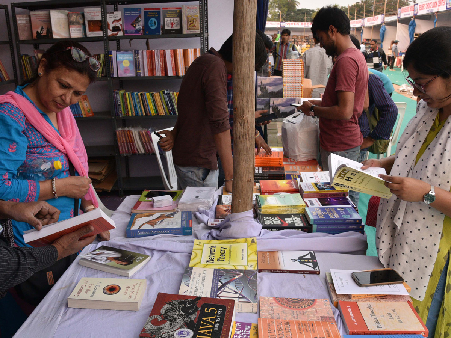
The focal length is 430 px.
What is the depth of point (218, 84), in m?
1.680
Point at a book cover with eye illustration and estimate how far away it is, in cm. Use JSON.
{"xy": [108, 293], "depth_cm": 122.2}
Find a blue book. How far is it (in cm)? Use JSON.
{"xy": [159, 224], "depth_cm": 161.3}
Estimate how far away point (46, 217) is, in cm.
137.8
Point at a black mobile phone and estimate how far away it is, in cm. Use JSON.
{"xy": [377, 277], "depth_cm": 125.3}
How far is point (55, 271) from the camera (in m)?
1.461
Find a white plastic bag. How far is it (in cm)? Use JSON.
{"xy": [300, 137], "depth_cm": 246.5}
